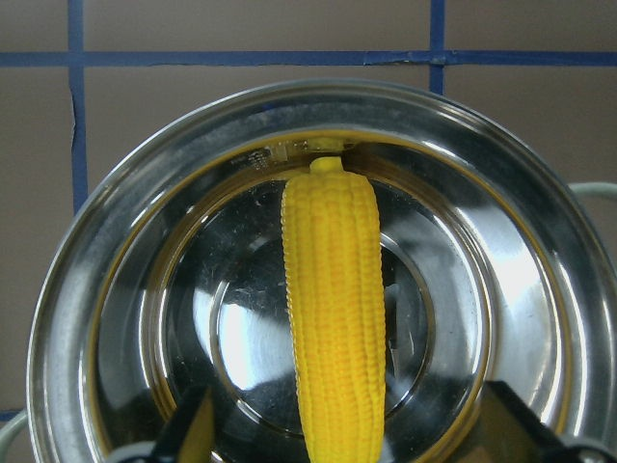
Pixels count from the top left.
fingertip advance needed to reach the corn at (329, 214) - 5.2 centimeters
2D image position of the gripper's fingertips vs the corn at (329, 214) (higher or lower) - lower
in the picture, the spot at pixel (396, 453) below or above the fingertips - below
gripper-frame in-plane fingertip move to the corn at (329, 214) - left by 0.4 centimeters; up by 6.2 centimeters
